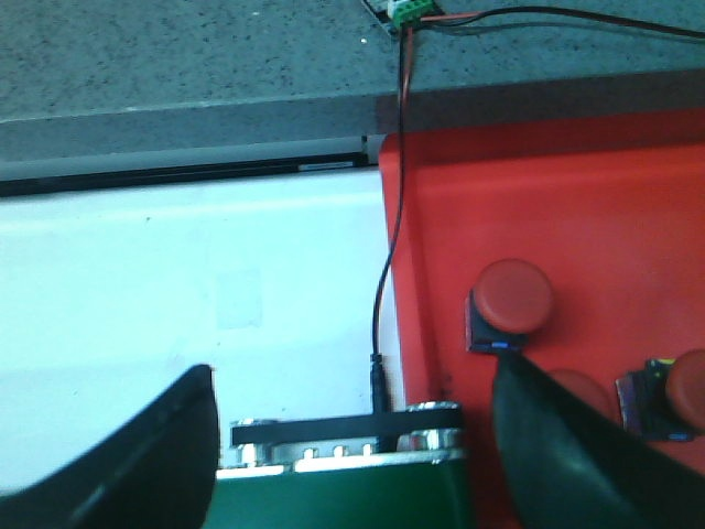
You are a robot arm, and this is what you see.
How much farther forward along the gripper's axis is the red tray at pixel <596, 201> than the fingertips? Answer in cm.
~25.0 cm.
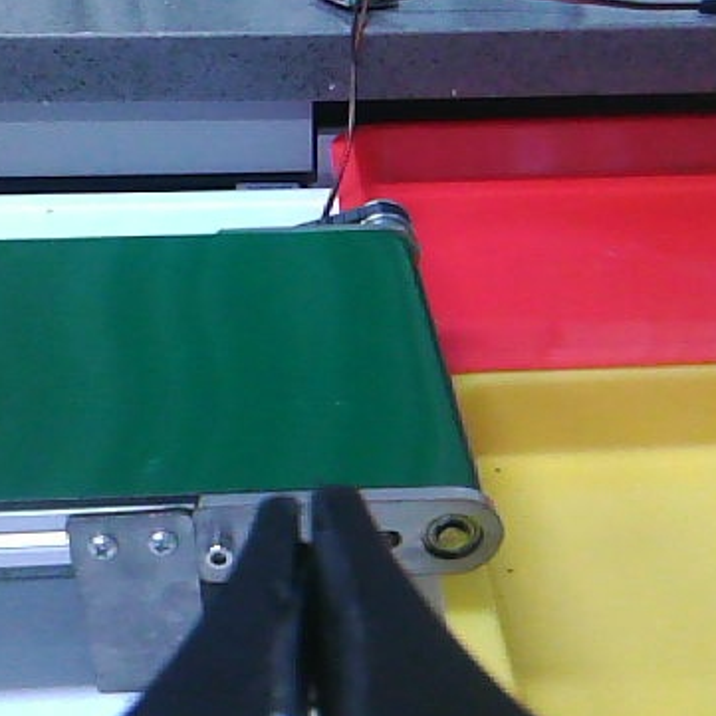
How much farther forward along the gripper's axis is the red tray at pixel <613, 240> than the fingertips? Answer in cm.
~40.6 cm.
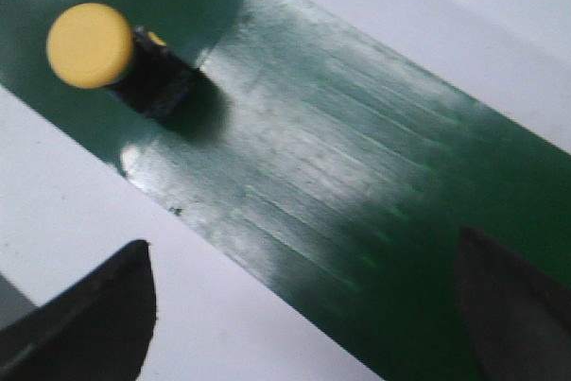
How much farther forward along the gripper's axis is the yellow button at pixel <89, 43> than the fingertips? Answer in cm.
~7.8 cm.
